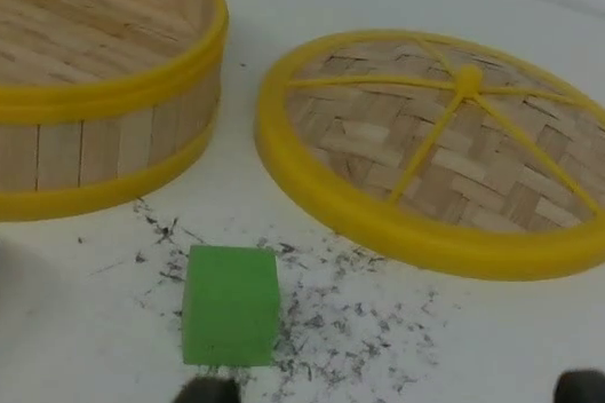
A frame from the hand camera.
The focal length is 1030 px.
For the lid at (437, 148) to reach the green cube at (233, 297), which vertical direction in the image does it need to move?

Down.

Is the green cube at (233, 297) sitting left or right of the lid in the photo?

Left.

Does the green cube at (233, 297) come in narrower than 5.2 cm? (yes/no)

Yes.

